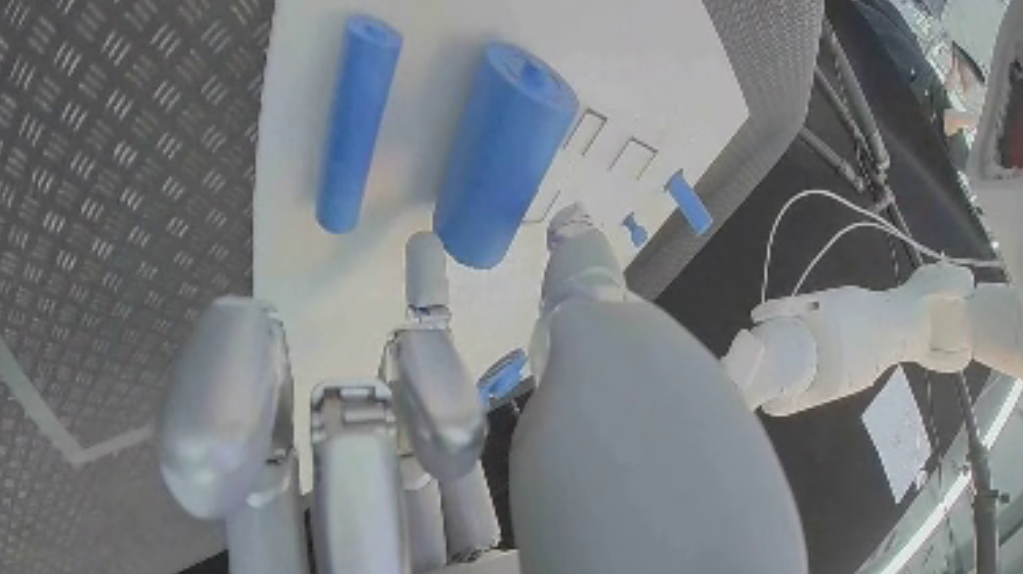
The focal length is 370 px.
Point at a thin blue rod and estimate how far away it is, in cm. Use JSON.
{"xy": [357, 123], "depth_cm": 7.9}
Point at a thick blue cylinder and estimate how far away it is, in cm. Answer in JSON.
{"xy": [510, 153], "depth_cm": 10.5}
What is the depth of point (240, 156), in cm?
8.4
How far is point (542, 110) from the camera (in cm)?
9.7
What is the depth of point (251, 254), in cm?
10.9
